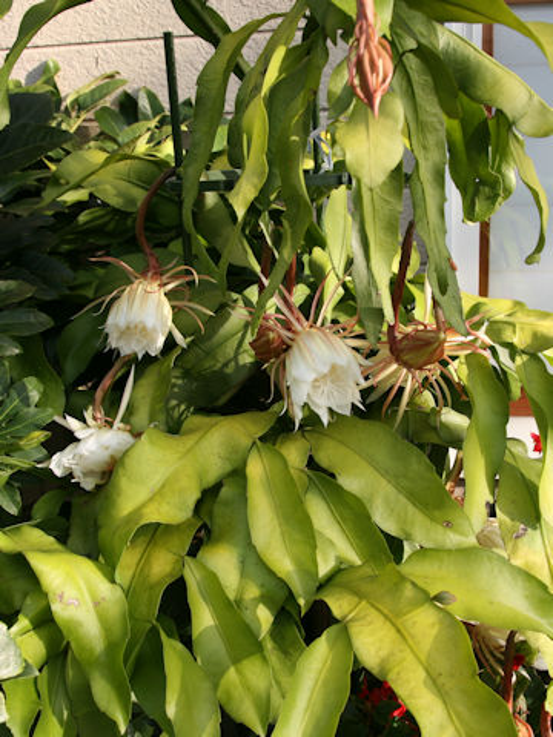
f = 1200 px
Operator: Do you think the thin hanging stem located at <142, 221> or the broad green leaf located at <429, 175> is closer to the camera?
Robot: The broad green leaf.
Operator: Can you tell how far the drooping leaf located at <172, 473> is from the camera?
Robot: 1.21 m.
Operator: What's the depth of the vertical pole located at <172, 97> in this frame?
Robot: 1.38 m.
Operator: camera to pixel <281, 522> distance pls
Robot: 1.19 m.
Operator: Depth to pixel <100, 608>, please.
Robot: 1.17 m.
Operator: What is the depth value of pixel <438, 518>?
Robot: 1.21 m.
